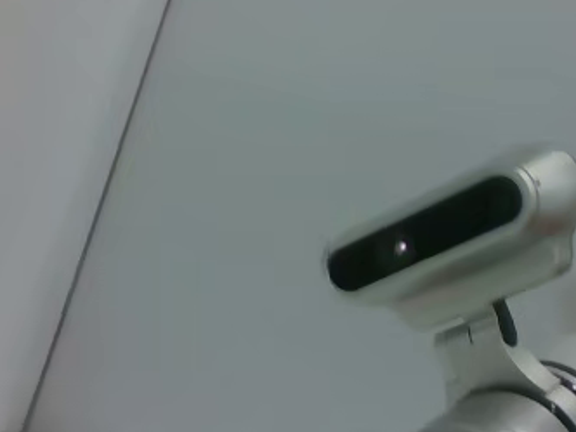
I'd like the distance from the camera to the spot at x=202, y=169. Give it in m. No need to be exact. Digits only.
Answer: 0.83
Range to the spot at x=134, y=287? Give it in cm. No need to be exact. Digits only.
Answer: 84
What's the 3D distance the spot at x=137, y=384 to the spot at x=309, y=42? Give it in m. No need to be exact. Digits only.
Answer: 0.30
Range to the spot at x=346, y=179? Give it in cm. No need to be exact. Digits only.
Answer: 80
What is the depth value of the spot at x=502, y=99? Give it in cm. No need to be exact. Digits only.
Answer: 78
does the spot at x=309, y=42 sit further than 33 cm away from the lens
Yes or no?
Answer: yes
